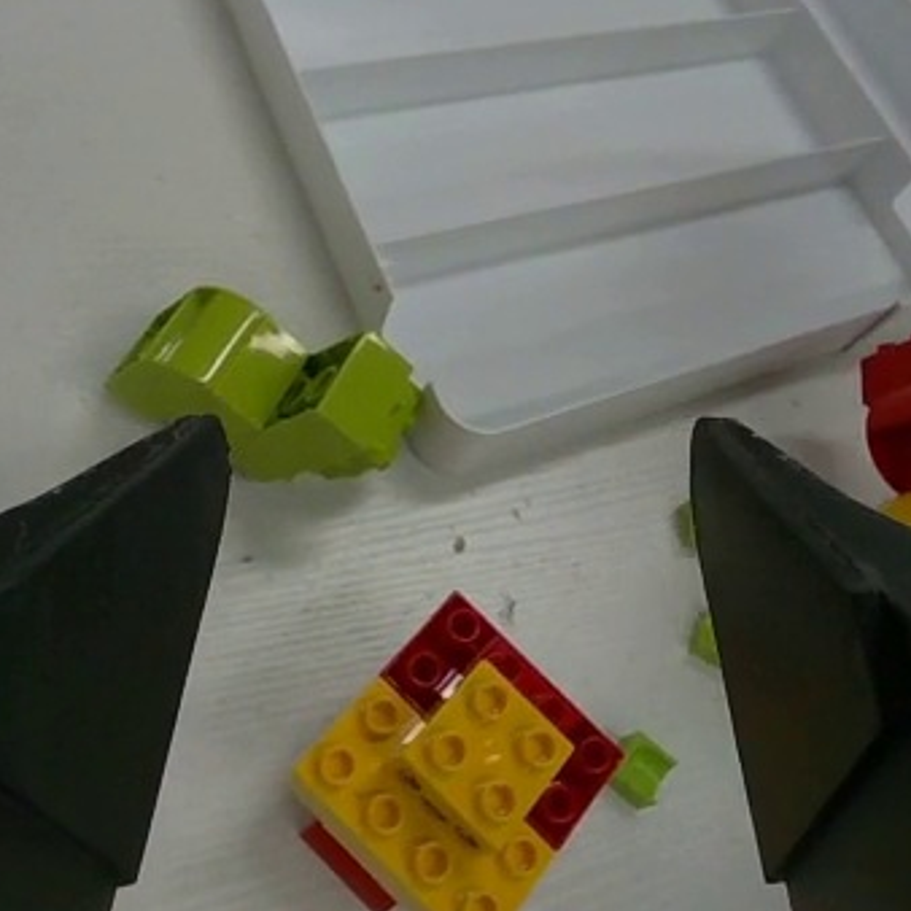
**Question:** Which object, the tray at pixel (629, 133) or the yellow brick at pixel (486, 756), has the smaller real-world dimensions?
**Answer:** The yellow brick

**Question:** What is the depth of the tray at pixel (629, 133) relative to the yellow brick at pixel (486, 756), as seen from the camera: closer or farther?
**Answer:** Farther

**Question:** To place the tray at pixel (629, 133) at the yellow brick at pixel (486, 756), which direction across the image would it travel, left or right?
**Answer:** Left

**Question:** To get the yellow brick at pixel (486, 756) to the tray at pixel (629, 133), which way does it have to go in the frame: down or up?
**Answer:** Up

